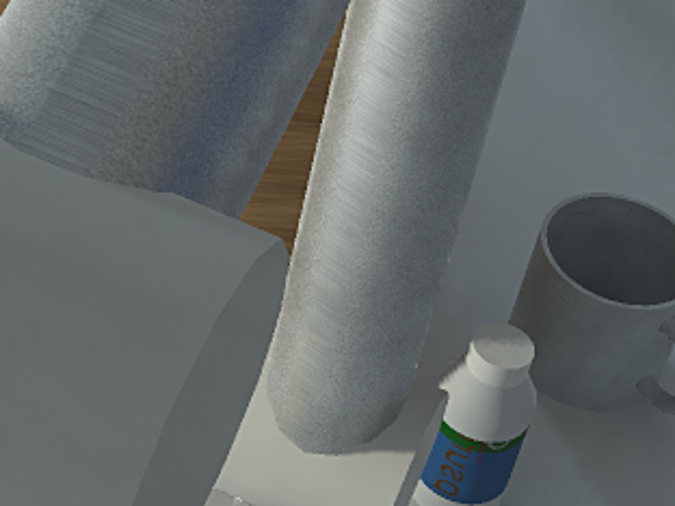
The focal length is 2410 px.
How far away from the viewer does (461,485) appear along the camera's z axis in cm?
116.9

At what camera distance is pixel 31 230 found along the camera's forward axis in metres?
0.40

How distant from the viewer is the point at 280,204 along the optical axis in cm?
105.6

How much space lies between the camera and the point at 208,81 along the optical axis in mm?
430

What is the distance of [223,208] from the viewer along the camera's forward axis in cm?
43.5

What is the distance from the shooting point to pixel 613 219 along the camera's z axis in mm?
1281
